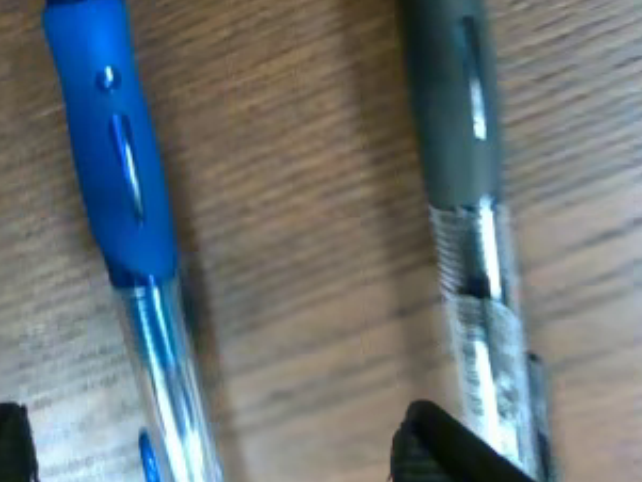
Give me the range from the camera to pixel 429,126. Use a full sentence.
Judging by eye, pixel 429,126 is 96 millimeters from the camera.
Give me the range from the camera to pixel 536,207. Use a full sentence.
Judging by eye, pixel 536,207 is 111 millimeters from the camera.
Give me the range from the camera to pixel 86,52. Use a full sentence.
Judging by eye, pixel 86,52 is 85 millimeters from the camera.
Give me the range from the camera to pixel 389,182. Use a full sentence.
Judging by eye, pixel 389,182 is 107 millimeters from the camera.
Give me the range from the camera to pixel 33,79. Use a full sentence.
Judging by eye, pixel 33,79 is 96 millimeters from the camera.
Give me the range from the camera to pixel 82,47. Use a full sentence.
Judging by eye, pixel 82,47 is 85 millimeters from the camera.
